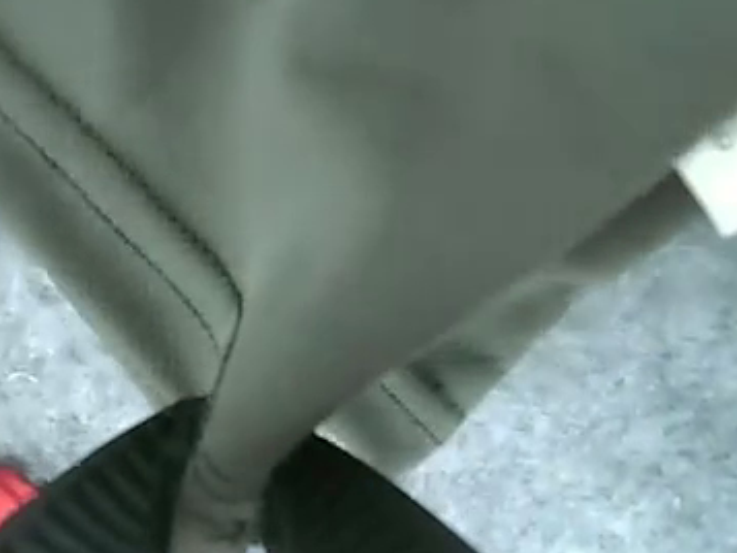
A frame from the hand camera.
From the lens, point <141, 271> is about 14.5 centimetres away.
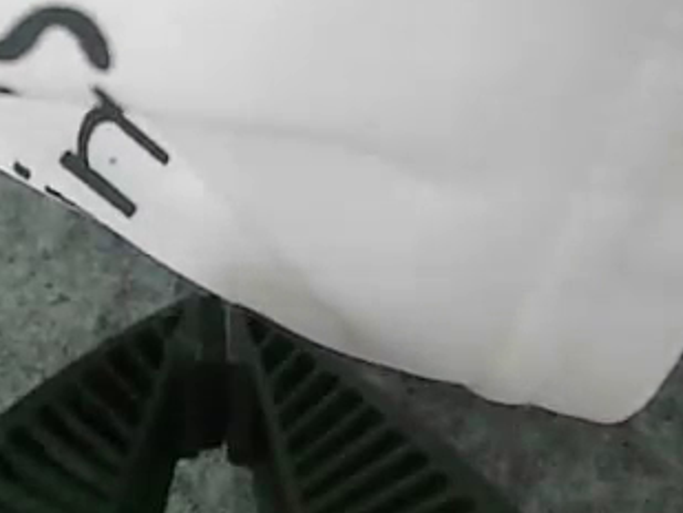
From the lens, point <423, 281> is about 12.1 centimetres away.
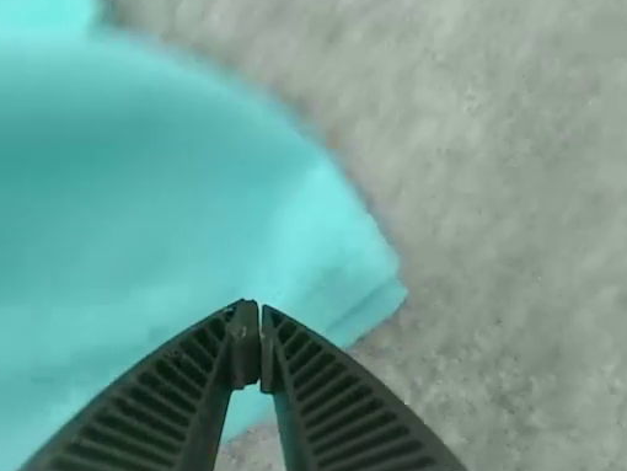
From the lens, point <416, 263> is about 18.7 centimetres away.
